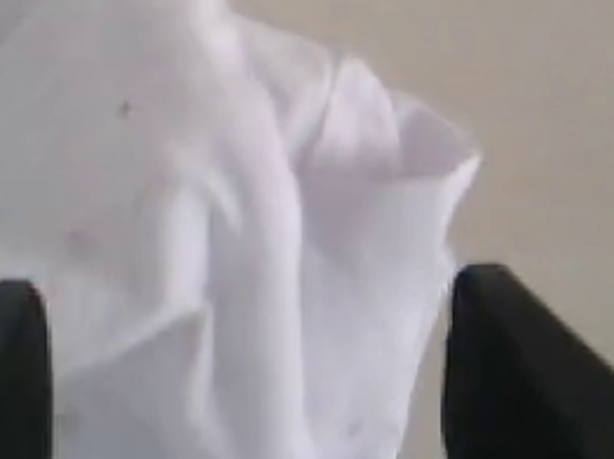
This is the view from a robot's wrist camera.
> what is distance of the point at 183,144 to the camera
21.6 centimeters.
> Let me check the distance from the point at 390,62 to the point at 612,160.
4.7 centimeters.
> From the viewpoint of this shot, is the point at 476,296 under 20 centimeters away?
Yes.
> Camera-to-point at 188,361 range?
21.6 centimeters.
